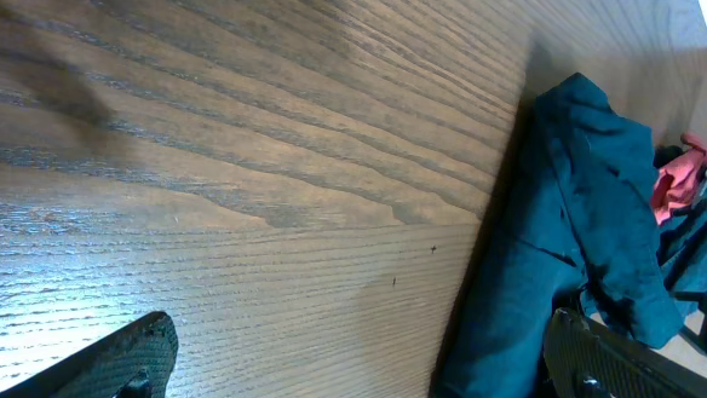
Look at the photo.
Prompt: Compared with the spot at (53,150), is the spot at (665,94) farther from the camera?
Response: Yes.

Prompt: What depth does the camera see the spot at (88,9) at? Answer in a sentence.
Response: The spot at (88,9) is at a depth of 4.5 inches.

Prompt: From the camera, how far is the spot at (263,375)? Answer in a sentence.
Response: Measured from the camera, the spot at (263,375) is 7.5 inches away.

Prompt: which one is more distant the spot at (184,42) or the spot at (413,287)
Answer in a sentence.
Response: Given the spot at (184,42) and the spot at (413,287), the farther one from the lens is the spot at (413,287).

Prompt: Can you tell how far the spot at (384,93) is from the camera? Answer in a sentence.
Response: In camera coordinates, the spot at (384,93) has a depth of 7.8 inches.

Prompt: Give an estimate of the distance between the spot at (53,150) and the spot at (413,287). Answer in a sentence.
Response: The spot at (53,150) and the spot at (413,287) are 8.0 inches apart.

